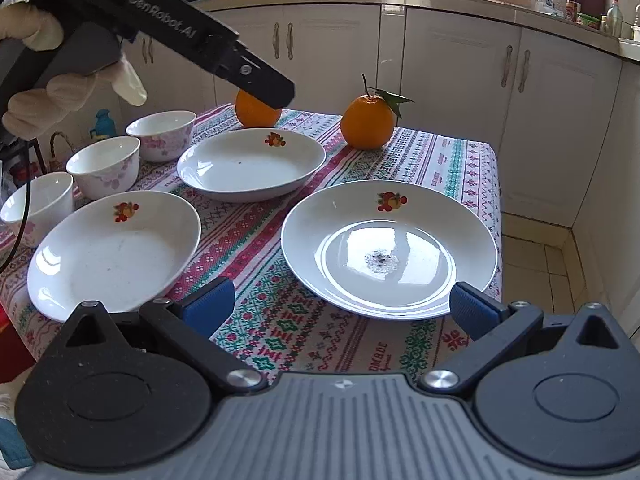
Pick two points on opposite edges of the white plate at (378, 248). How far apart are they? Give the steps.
True span ≈ 17.7 cm
Edges: (281, 239), (497, 260)
Span in the image = √((497 − 281)² + (260 − 239)²) = 217 px
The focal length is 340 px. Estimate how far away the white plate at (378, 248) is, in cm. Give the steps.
Distance from the camera = focal length × true span / span in the image = 340 × 17.7 / 217 = 27.7 cm
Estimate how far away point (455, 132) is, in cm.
110.9
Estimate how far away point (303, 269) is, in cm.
24.8
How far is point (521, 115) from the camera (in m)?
0.984
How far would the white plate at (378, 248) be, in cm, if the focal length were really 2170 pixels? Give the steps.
Distance from the camera = focal length × true span / span in the image = 2170 × 17.7 / 217 = 177.0 cm
